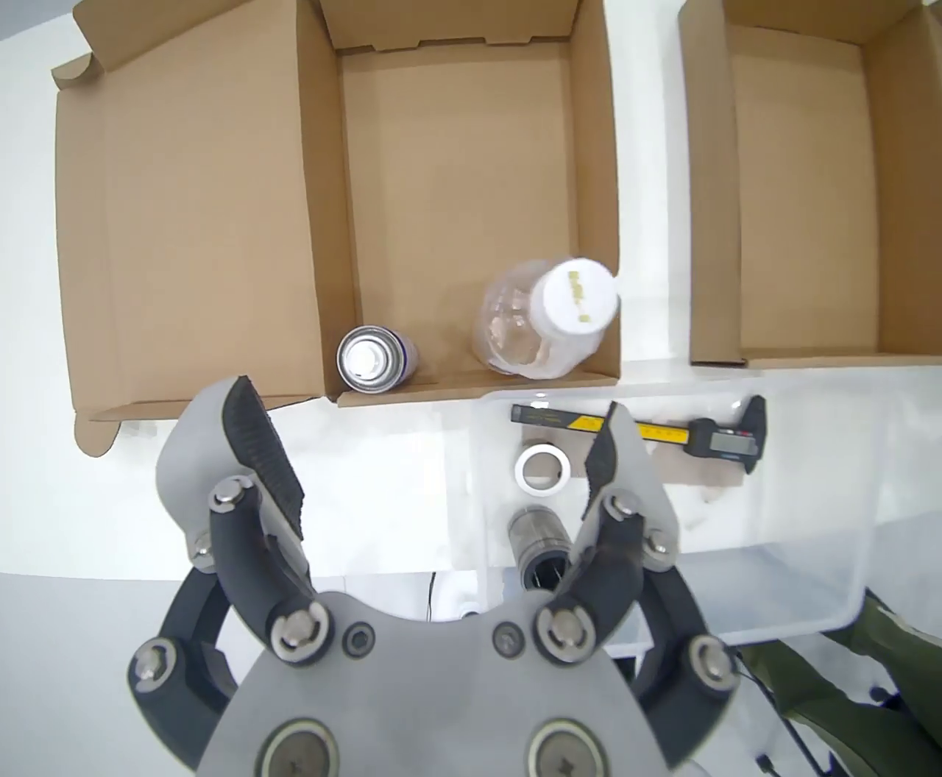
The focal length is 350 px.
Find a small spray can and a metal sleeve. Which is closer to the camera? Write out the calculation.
Small spray can: at (372, 357), depth ≈ 21.9 cm
Metal sleeve: at (540, 539), depth ≈ 27.9 cm
Comparison: 21.9 < 27.9
Answer: small spray can
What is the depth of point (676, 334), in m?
0.32
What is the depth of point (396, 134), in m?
0.30
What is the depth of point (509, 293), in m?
0.17
